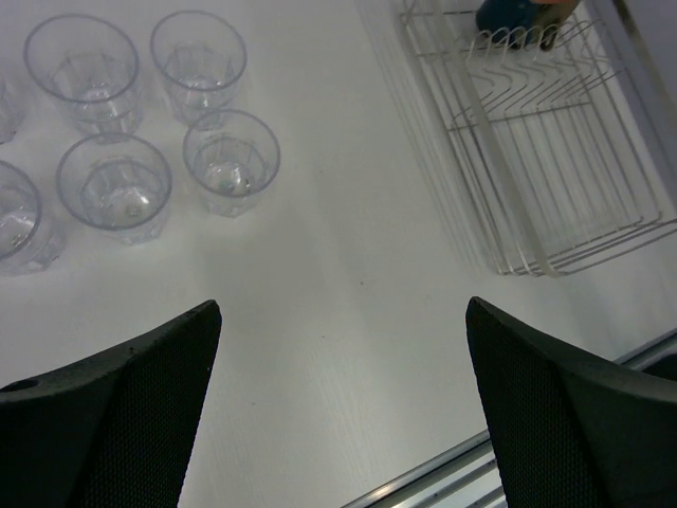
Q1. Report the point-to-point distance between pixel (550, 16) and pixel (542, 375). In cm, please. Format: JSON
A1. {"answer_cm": 63.7}

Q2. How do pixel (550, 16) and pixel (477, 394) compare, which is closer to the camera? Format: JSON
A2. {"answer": "pixel (477, 394)"}

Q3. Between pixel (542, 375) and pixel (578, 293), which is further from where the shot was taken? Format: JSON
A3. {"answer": "pixel (578, 293)"}

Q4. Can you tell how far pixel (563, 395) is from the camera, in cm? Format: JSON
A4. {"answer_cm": 8.2}

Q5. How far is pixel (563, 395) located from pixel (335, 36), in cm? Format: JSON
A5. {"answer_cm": 54.8}

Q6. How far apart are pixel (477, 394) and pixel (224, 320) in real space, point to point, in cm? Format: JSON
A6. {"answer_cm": 30.1}

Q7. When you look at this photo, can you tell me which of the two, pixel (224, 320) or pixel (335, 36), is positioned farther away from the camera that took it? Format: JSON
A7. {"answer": "pixel (335, 36)"}

